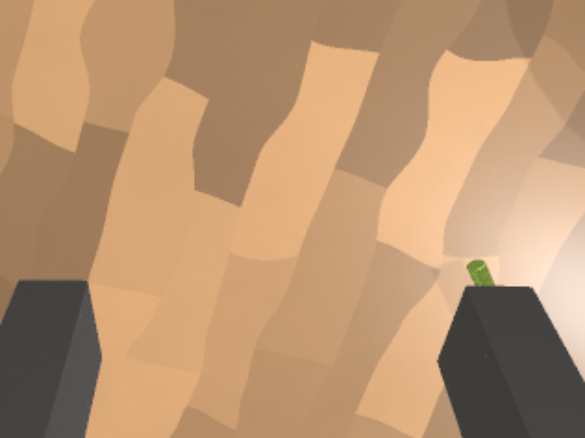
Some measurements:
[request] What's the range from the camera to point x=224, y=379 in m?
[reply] 0.205 m
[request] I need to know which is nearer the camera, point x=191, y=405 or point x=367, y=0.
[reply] Point x=367, y=0
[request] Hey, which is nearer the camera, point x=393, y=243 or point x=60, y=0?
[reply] Point x=60, y=0
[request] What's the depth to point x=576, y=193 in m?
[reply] 0.190 m
